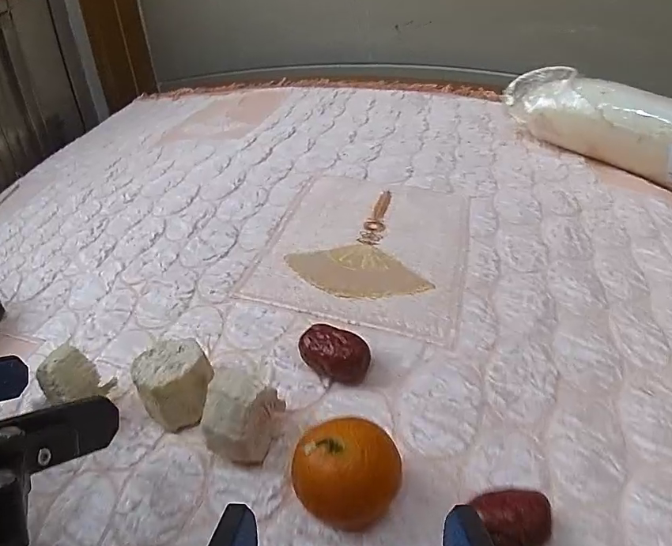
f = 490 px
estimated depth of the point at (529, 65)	22.7 inches
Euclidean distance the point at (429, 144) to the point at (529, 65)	13.0 inches
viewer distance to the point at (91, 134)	21.0 inches
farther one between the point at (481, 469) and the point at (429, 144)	The point at (429, 144)
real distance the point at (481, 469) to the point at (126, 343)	6.5 inches
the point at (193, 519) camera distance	5.5 inches
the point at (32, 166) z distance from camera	24.4 inches
